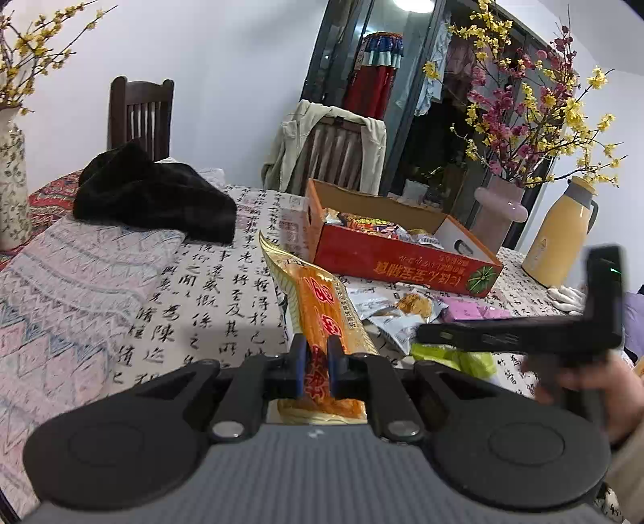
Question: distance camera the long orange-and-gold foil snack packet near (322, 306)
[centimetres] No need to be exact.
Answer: 17

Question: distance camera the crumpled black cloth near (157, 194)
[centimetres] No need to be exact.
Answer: 38

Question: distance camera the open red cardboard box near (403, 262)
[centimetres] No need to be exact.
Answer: 42

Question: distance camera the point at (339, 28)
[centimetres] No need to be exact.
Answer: 151

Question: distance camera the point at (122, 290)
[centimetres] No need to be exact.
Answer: 25

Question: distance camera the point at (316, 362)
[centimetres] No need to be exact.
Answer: 14

